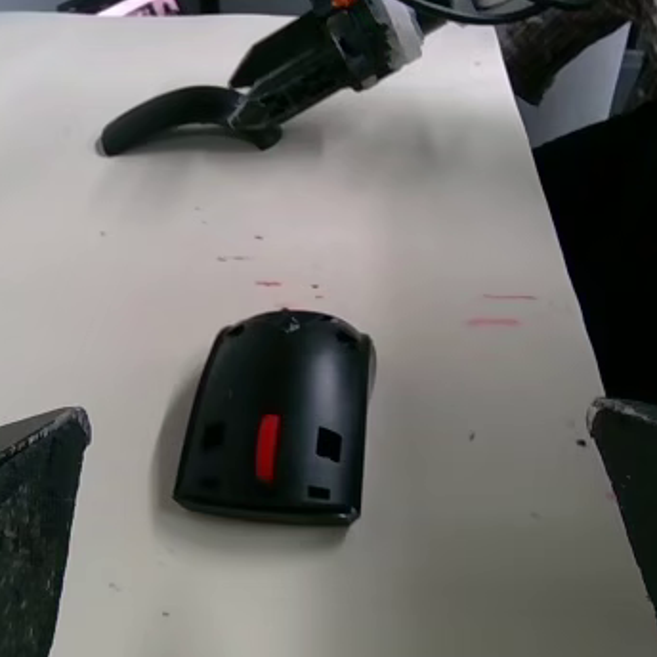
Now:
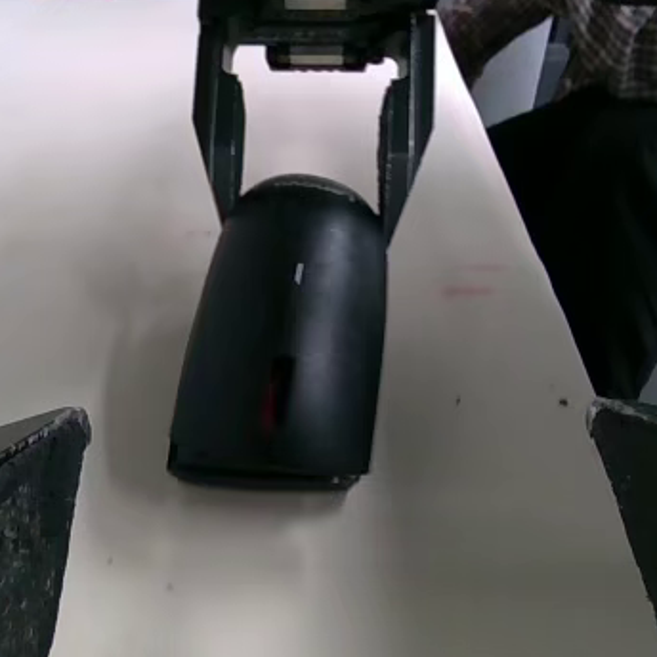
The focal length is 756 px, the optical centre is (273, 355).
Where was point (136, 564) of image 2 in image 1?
[139, 585]
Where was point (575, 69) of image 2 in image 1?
[648, 80]
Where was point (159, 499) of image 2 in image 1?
[164, 528]
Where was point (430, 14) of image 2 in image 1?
moved
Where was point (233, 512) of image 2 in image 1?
[237, 539]
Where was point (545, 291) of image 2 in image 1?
[573, 323]
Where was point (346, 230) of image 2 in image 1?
moved
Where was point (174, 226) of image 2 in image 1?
[209, 250]
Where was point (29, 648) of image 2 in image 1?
on the gripper
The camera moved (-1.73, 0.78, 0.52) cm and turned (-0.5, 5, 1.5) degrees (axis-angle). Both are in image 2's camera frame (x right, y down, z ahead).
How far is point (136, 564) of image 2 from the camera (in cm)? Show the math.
Match in image 1: (139, 585)
Lens distortion: small
Without the rotation = (139, 585) rotated by (0.5, -5, -1.5) degrees = (76, 587)
Shift in x = 76 - 136 = -60 px
Pixels from centre = 76 - 273 = -197 px
Depth = (focal length · move right - pixels from centre · move ahead) / shift = (756 · (-1.73) - (-197) · 0.52) / (-60) = (-1307.88 - (-102.44)) / (-60) = -1205.44 / (-60) = 20.1 cm
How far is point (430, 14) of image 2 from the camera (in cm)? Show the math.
Match in image 1: it moved, so can't triangulate
Estimated depth ≈ 23.6 cm
